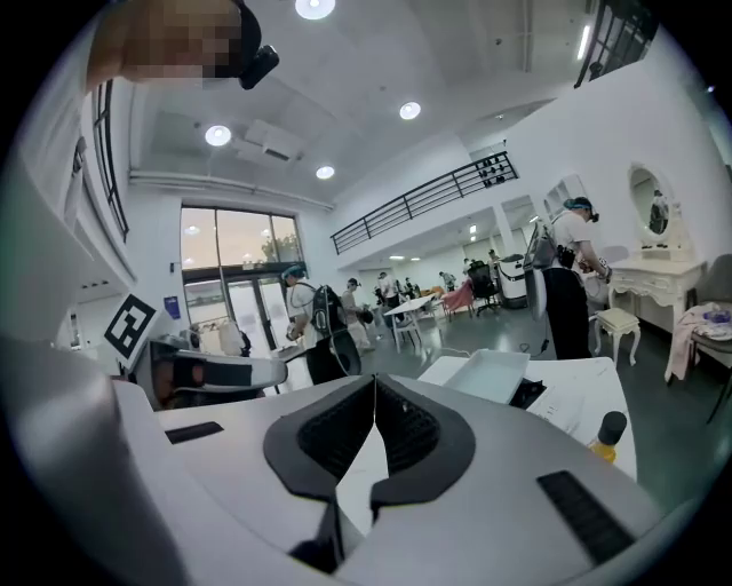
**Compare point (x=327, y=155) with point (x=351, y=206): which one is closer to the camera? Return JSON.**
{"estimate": "point (x=327, y=155)"}

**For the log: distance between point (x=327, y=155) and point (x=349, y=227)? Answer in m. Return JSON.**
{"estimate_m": 2.29}

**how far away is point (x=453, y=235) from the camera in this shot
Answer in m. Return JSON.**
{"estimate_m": 4.66}

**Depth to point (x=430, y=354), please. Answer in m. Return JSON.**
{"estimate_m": 2.47}

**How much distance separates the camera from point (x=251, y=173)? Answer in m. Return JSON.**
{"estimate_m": 3.45}

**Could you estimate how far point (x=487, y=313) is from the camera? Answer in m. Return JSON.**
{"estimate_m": 3.20}

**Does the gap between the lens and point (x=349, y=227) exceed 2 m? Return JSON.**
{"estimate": true}

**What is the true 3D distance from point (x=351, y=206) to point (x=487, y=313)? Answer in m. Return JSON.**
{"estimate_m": 5.01}

